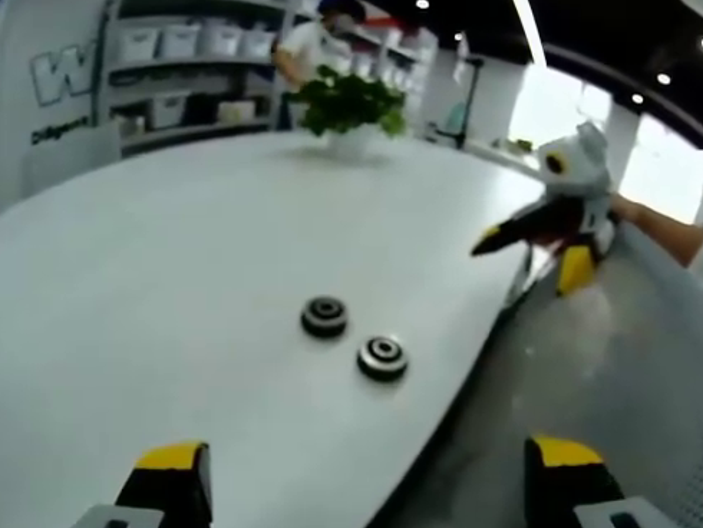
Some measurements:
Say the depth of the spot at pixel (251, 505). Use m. 0.13
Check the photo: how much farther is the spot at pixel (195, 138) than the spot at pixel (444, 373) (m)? 2.04
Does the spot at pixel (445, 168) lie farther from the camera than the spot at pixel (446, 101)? no
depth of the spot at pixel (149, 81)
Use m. 1.76
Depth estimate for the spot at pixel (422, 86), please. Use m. 3.94
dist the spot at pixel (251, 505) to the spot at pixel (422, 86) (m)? 4.86
